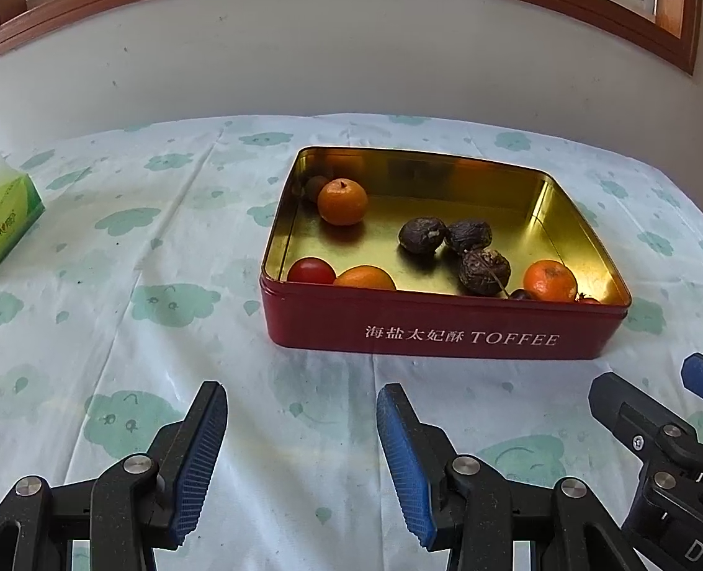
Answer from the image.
(1) How far does the camera sit from the spot at (422, 529)?
Solution: The spot at (422, 529) lies at roughly 6.9 centimetres from the camera.
(2) Which has more distance from the camera: the spot at (89, 23) or the spot at (167, 373)?
Solution: Looking at the spot at (167, 373) and the spot at (89, 23), the one further back is the spot at (89, 23).
(3) Please determine whether the spot at (247, 173) is closer to the camera than the spot at (392, 138). Write 1 for yes and 0 for no.
Solution: 1
(4) distance camera the spot at (291, 314)
Solution: Along the camera's viewing axis, the spot at (291, 314) is 20.5 centimetres out.
(5) For this image, determine the depth of the spot at (401, 540).
Solution: The range from the camera to the spot at (401, 540) is 14.6 centimetres.
